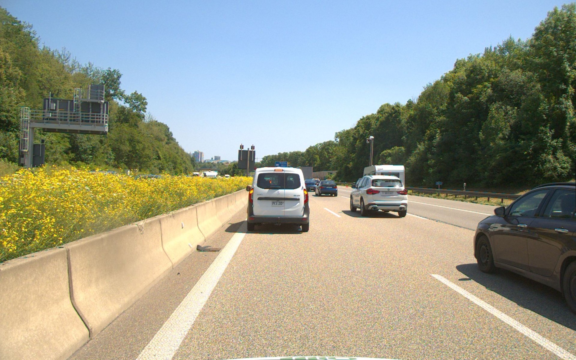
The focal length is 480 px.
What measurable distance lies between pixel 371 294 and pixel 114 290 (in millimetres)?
3230

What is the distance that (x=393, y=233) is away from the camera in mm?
13723

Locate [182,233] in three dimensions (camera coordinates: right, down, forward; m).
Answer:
(-2.17, 1.06, 9.53)

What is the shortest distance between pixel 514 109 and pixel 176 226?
49.5 metres

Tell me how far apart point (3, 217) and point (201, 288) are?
332 cm

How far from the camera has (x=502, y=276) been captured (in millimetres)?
7721

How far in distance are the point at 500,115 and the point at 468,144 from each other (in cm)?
593

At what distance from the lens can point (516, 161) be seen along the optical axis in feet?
148

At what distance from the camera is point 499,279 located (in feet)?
24.7

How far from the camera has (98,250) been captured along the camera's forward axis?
510 centimetres

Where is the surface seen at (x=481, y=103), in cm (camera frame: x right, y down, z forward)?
(2156, -801, 5529)

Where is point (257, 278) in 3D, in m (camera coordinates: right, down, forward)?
(-0.54, 1.47, 7.37)

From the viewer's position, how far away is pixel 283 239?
12135 millimetres

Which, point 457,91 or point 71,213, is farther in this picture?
point 457,91

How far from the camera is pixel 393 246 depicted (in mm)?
11113

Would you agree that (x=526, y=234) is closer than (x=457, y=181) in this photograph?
Yes

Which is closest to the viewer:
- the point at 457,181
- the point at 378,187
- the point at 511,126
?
the point at 378,187

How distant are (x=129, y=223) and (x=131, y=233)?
12.3 inches

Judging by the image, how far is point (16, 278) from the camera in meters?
3.53

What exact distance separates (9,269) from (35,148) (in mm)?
55127

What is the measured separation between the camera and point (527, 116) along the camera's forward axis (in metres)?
44.9

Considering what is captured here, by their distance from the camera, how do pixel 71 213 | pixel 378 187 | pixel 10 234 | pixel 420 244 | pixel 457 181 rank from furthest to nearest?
pixel 457 181 > pixel 378 187 > pixel 420 244 > pixel 71 213 > pixel 10 234

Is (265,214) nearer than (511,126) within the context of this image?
Yes
